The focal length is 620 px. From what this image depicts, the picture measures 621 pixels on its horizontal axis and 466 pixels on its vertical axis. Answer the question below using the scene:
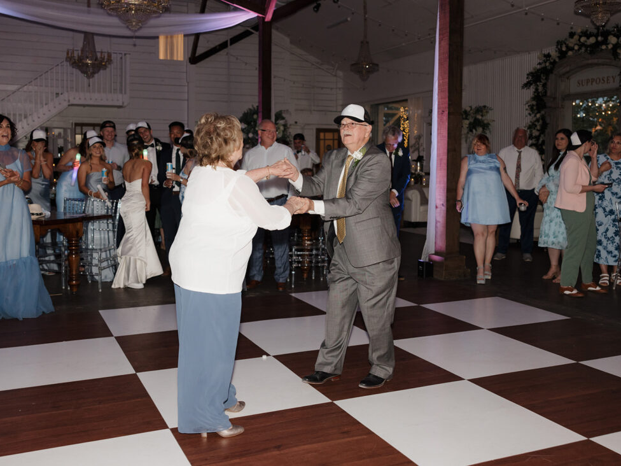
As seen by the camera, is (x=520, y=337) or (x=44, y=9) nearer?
(x=520, y=337)

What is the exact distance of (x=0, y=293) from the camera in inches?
185

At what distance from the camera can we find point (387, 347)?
11.0 ft

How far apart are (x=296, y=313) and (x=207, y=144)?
271cm

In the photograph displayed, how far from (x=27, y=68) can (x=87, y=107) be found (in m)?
1.58

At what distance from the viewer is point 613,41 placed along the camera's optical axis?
10.1 m

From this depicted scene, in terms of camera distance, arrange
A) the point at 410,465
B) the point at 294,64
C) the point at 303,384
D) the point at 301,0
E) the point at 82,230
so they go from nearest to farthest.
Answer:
the point at 410,465 < the point at 303,384 < the point at 82,230 < the point at 301,0 < the point at 294,64

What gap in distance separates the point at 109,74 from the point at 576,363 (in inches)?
541

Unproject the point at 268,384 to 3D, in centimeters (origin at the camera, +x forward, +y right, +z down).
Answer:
(333, -22, 81)

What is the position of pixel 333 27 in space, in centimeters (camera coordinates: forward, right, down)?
(1490, 54, -494)

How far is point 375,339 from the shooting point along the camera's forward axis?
334 cm

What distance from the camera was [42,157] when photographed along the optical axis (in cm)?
652

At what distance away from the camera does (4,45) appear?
14.4 meters

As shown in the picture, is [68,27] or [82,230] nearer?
[82,230]

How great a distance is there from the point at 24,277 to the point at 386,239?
305 centimetres

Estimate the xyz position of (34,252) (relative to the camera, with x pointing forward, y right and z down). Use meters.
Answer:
(4.91, -2.20, 0.15)

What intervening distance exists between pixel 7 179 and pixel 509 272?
5.16 meters

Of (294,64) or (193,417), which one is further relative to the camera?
(294,64)

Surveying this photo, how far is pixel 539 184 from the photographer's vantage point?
682 centimetres

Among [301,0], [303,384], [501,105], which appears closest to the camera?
[303,384]

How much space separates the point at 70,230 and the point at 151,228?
6.65 ft

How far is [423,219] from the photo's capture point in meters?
11.9

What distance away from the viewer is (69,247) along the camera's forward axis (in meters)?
5.64
